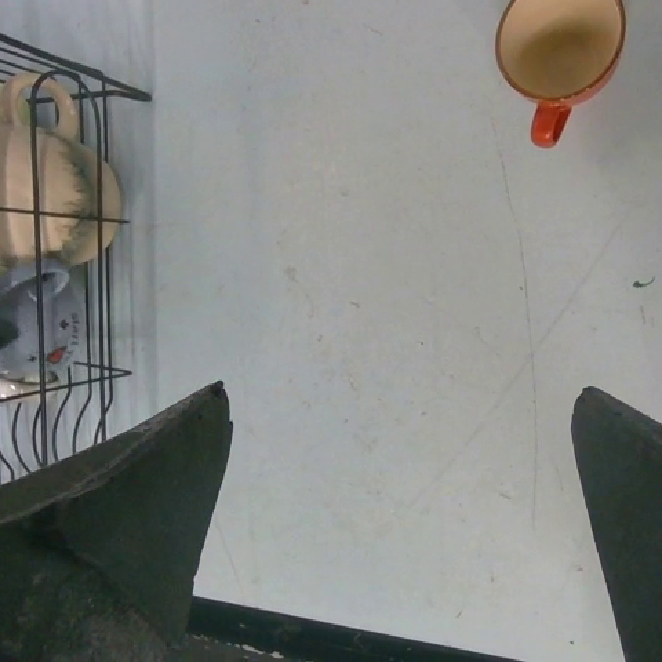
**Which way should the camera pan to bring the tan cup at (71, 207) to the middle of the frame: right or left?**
left

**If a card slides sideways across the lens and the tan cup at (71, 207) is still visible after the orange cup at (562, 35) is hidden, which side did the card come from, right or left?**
right

